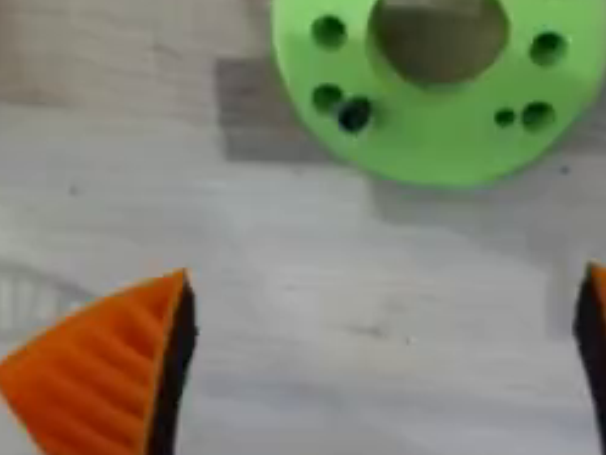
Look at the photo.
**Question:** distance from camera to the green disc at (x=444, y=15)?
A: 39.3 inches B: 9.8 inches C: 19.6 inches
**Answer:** B

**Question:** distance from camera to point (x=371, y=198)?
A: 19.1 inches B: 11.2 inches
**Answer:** B

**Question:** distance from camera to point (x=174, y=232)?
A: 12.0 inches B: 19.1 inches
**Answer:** A

